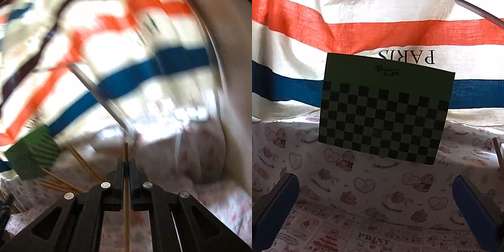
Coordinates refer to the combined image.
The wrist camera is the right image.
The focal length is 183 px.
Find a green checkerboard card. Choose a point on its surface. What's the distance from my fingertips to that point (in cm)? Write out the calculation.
Where the fingertips would meet: at (374, 169), depth ≈ 13.1 cm
Green checkerboard card: at (384, 110), depth ≈ 23.9 cm
Ahead = object depth - fingertip depth = 23.9 - 13.1 = 10.8 cm
Right of the fingertips ≈ 1.4 cm
Down from the fingertips ≈ -4.9 cm
Straight-line distance = √(ahead² + right² + down²) = √(10.8² + 1.4² + (-4.9)²) = 11.9 cm
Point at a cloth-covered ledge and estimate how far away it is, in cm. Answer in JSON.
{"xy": [345, 161], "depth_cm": 29.0}
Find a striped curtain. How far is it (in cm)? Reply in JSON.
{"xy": [375, 12], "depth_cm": 27.3}
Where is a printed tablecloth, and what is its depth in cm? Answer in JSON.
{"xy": [375, 250], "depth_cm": 23.4}
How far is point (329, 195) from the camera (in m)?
0.31
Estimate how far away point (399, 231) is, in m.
0.28
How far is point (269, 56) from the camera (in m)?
0.29
